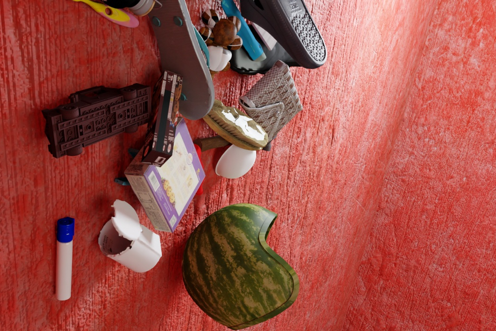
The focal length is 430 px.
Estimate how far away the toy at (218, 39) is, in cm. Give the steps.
Edge pixels: (210, 9), (227, 69)
Actual span parallel to the image plane ≈ 11.3 cm
Apparent span = sqrt((227 - 210)^2 + (69 - 9)^2) = 62 px
Distance from the camera = focal length * actual span / apparent span = 430 * 11.3 / 62 = 78.4 cm
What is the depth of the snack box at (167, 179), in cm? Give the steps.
Edge pixels: (139, 150), (179, 221)
Actual span parallel to the image plane ≈ 14.2 cm
Apparent span = sqrt((179 - 139)^2 + (221 - 150)^2) = 81 px
Distance from the camera = focal length * actual span / apparent span = 430 * 14.2 / 81 = 75.4 cm
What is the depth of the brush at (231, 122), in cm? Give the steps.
Edge pixels: (210, 110), (265, 146)
Actual span parallel to the image plane ≈ 13.4 cm
Apparent span = sqrt((265 - 210)^2 + (146 - 110)^2) = 66 px
Distance from the camera = focal length * actual span / apparent span = 430 * 13.4 / 66 = 87.3 cm
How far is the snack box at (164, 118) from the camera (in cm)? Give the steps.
Edge pixels: (172, 72), (154, 165)
Actual span parallel to the image plane ≈ 14.7 cm
Apparent span = sqrt((172 - 154)^2 + (165 - 72)^2) = 95 px
Distance from the camera = focal length * actual span / apparent span = 430 * 14.7 / 95 = 66.5 cm
